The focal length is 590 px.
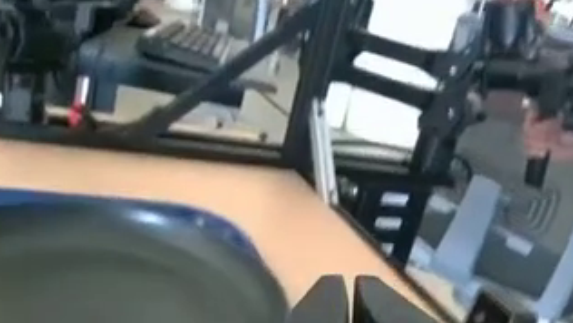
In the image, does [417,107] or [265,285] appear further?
[417,107]

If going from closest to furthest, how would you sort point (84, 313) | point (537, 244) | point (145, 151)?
point (84, 313), point (145, 151), point (537, 244)

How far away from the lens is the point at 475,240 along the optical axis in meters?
1.364

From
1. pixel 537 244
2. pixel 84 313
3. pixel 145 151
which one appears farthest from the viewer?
pixel 537 244

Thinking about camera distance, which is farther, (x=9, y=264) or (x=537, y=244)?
(x=537, y=244)

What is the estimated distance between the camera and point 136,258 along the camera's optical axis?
0.475 metres

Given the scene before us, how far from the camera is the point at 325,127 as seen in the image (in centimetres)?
81.4

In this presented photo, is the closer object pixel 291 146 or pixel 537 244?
pixel 291 146

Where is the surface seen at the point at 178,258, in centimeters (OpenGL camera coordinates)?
(-8.9, -8.0, -48.0)

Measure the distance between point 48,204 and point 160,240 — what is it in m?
0.093

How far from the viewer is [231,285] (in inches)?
17.69

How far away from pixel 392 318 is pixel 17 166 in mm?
630

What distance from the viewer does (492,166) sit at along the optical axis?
133.9cm

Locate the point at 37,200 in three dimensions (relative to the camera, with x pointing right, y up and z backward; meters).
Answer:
(-0.211, -0.034, -0.499)

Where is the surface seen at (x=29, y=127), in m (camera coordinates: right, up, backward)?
(-0.305, 0.039, -0.704)

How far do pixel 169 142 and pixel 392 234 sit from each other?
38.7 centimetres

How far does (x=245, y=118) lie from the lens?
0.905 metres

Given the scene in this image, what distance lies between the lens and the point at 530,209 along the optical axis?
4.322 feet

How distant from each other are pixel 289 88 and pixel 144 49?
0.358m

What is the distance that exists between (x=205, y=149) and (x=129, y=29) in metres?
0.511

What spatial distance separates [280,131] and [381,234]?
231 millimetres

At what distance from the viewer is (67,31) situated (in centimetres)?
67.9

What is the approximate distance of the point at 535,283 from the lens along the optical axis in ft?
4.339
